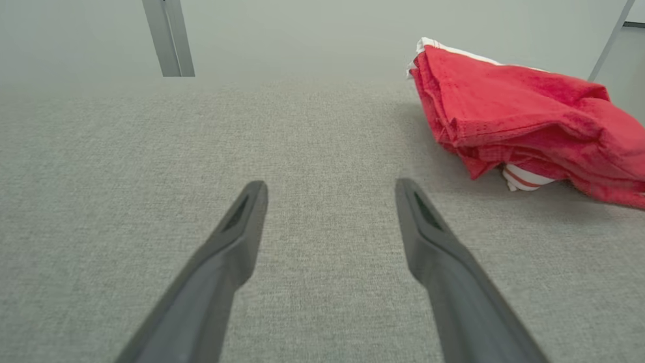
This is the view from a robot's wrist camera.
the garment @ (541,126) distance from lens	7.8 in
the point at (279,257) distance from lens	7.9 in
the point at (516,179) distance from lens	10.0 in
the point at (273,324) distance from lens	6.8 in
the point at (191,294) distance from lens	2.7 in
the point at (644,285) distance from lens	8.0 in
